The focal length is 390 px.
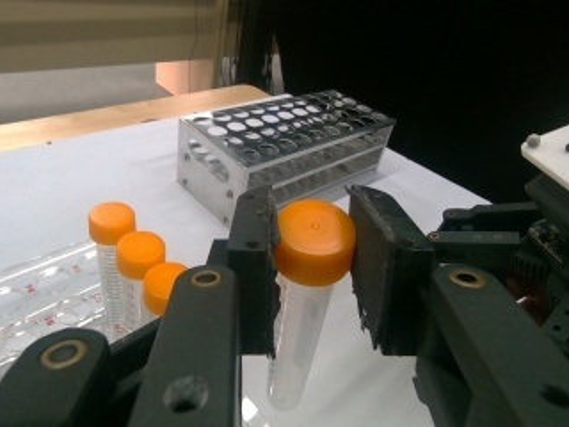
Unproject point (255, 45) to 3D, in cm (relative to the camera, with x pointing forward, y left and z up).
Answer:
(152.1, 11.7, 66.5)

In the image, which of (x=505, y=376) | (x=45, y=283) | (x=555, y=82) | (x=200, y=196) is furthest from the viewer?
(x=555, y=82)

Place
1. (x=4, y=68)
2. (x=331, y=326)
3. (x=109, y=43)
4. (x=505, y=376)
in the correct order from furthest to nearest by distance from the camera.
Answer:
(x=109, y=43), (x=4, y=68), (x=331, y=326), (x=505, y=376)

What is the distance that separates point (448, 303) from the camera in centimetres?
6.5

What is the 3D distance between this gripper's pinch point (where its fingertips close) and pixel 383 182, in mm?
405

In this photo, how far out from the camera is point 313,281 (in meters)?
0.097

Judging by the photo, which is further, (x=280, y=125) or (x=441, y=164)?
(x=441, y=164)

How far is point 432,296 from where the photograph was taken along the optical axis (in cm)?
7.2

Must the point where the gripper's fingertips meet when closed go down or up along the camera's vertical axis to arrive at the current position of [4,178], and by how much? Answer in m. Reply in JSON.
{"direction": "up", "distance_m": 0.036}

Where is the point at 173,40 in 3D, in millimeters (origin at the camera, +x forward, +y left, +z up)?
(1646, 480, 749)

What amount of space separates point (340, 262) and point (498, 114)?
40.30 inches

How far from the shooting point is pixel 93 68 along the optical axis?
2.392 meters

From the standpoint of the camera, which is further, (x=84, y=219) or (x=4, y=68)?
(x=4, y=68)

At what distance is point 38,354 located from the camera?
56mm

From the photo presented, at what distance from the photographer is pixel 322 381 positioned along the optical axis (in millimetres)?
266

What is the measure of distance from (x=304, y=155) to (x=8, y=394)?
352 mm

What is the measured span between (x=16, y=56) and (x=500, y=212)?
1.637 m

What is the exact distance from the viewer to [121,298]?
0.652 ft

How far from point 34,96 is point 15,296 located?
2.219 meters

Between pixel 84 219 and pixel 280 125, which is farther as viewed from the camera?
pixel 280 125

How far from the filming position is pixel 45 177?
0.379 m

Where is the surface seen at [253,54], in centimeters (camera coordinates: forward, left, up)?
(153.8, 12.5, 63.7)

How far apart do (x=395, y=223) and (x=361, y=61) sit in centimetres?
125.8

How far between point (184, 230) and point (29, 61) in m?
1.429

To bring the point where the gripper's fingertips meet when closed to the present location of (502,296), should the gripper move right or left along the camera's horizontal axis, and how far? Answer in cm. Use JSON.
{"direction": "right", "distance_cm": 3.1}

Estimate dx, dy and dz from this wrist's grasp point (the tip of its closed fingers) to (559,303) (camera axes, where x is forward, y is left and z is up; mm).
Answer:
(72, -122, -40)

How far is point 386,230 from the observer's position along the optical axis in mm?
83
